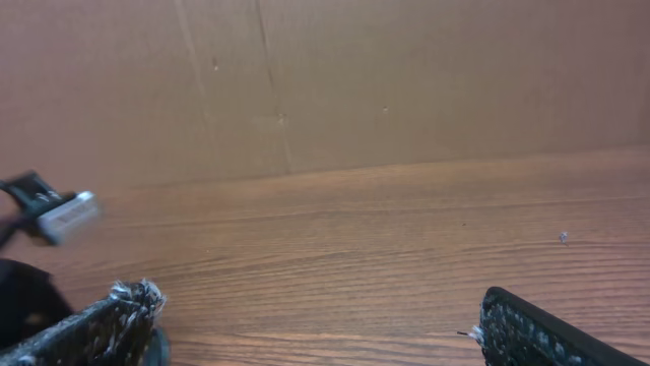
distance camera the spot at pixel <290, 254>
(Unit: m) -> Around 0.421 m.
How far does the spot at pixel <566, 169> lie from the point of view of this shot? (Unit: m) -> Around 0.513 m.
The spot at pixel <151, 124> nearer to the lens than the spot at pixel <412, 351>? Answer yes or no. -> No.
please estimate depth for the spot at pixel <483, 175>
(Unit: m) -> Around 0.536 m.
Quick one: depth of the spot at pixel <572, 333>? (Unit: m) -> Around 0.066 m.
Where along the depth axis is the spot at pixel <502, 316>, counting from the camera? (Unit: m) -> Around 0.084 m.
